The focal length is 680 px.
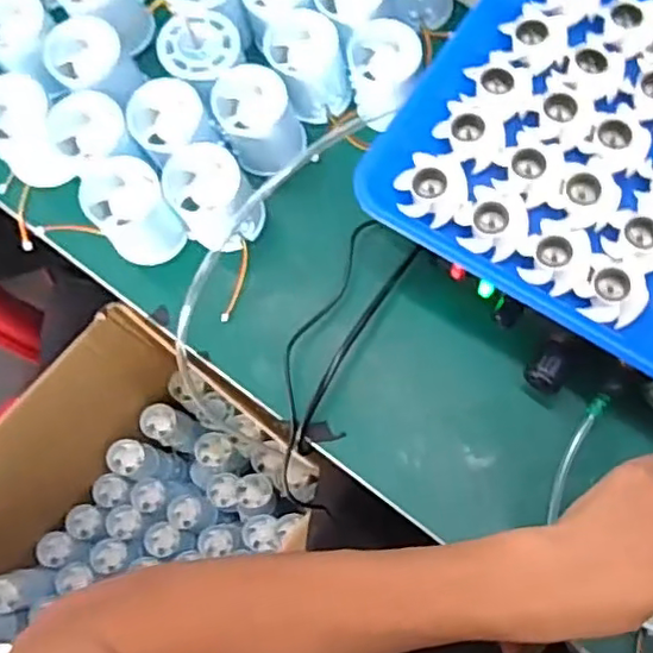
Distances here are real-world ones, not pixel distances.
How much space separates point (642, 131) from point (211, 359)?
1.084 feet

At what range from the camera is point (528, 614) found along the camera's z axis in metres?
0.297

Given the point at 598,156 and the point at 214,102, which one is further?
the point at 214,102

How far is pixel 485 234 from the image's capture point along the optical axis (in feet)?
1.400

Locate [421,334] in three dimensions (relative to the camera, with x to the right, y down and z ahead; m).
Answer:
(0.071, 0.008, 0.491)

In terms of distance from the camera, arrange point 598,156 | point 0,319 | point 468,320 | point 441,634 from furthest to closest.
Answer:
point 0,319 → point 468,320 → point 598,156 → point 441,634

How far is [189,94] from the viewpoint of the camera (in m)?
0.541

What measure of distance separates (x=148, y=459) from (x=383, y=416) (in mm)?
679

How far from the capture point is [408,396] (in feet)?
1.583

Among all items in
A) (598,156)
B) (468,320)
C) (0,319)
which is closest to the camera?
(598,156)

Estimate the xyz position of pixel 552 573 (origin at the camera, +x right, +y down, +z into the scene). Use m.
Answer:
(0.108, 0.118, 0.299)

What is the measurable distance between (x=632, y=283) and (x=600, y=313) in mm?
26

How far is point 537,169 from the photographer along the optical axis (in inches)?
17.01

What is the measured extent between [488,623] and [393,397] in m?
0.205

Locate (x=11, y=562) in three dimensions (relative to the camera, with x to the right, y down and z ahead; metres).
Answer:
(-0.433, 0.342, 1.039)

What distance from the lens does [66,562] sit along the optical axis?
3.551 feet

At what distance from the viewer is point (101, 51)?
58.2 cm

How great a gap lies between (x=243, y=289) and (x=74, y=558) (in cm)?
74.4

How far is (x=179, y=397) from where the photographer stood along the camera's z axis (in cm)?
107.7

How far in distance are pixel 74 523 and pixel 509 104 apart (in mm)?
914

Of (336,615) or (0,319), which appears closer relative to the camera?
(336,615)

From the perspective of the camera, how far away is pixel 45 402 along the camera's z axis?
1023 millimetres

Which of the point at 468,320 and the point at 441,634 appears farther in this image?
the point at 468,320
